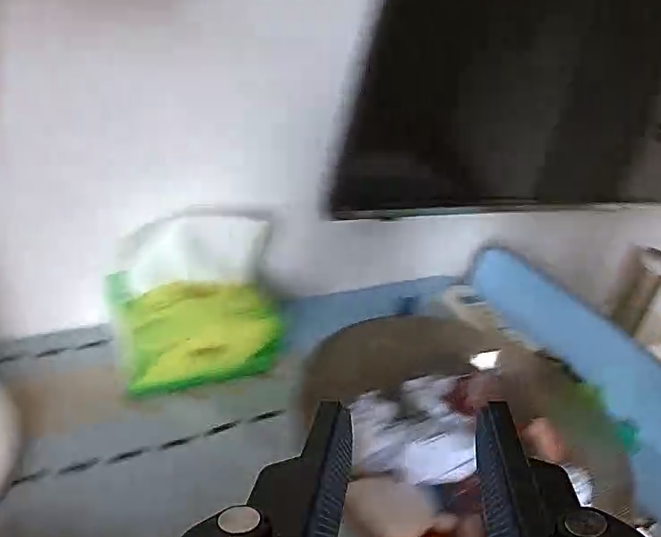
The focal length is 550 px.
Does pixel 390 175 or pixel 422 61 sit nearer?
pixel 422 61

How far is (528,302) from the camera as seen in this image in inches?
24.61

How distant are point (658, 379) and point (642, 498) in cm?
13.5

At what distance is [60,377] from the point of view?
410mm

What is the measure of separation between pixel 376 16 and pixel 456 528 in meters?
0.344

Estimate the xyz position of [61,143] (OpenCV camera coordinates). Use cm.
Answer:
(-20.0, -9.1, 36.6)

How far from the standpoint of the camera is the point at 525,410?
0.437 metres

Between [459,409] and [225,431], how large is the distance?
179 millimetres

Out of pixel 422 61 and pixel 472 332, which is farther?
pixel 472 332

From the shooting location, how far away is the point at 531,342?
61.3cm

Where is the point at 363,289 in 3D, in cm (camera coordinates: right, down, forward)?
(3.7, 2.4, 63.6)

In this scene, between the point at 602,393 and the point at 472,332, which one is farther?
the point at 602,393

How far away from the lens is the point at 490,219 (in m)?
0.697

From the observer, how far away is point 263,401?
17.52 inches

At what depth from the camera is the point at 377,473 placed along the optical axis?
34.5 centimetres

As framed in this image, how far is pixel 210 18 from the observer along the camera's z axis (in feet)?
1.232

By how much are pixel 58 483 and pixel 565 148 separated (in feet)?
1.828

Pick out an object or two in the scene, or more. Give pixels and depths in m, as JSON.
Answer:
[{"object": "green tissue box", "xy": [193, 328], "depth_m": 0.416}, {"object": "brown bowl", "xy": [345, 364], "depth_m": 0.422}]
